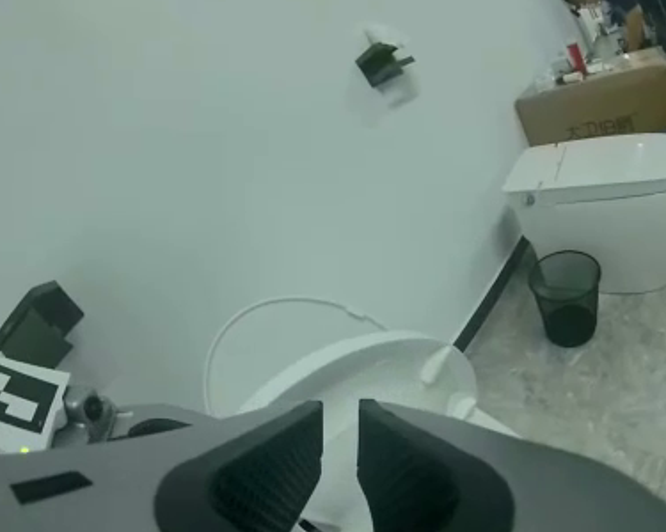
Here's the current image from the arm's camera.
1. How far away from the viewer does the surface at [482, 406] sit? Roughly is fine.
It's roughly 77 centimetres from the lens.
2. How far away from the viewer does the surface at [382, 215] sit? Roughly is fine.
It's roughly 77 centimetres from the lens.
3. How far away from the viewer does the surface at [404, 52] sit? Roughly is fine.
It's roughly 73 centimetres from the lens.
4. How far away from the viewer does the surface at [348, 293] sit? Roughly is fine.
It's roughly 74 centimetres from the lens.
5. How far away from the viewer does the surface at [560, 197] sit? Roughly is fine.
It's roughly 67 centimetres from the lens.
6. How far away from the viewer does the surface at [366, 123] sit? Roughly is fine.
It's roughly 72 centimetres from the lens.
